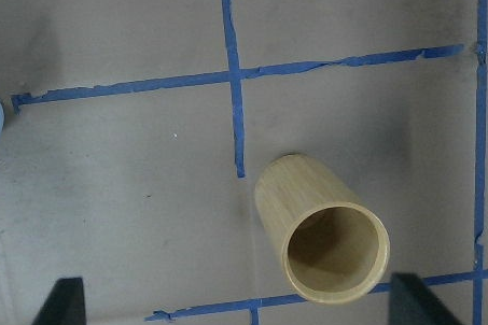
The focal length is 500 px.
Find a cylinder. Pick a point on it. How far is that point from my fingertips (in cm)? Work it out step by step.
Where the fingertips would meet: at (235, 290), depth ≈ 16.0 cm
Cylinder: at (330, 241), depth ≈ 44.6 cm
Forward = object depth - fingertip depth = 44.6 - 16.0 = 28.6 cm
Right of the fingertips ≈ 10.4 cm
Down from the fingertips ≈ 6.4 cm
Total distance = √(forward² + right² + down²) = √(28.6² + 10.4² + 6.4²) = 31.1 cm
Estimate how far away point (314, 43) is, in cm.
46.3
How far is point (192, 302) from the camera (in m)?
0.510
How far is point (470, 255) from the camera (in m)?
0.513
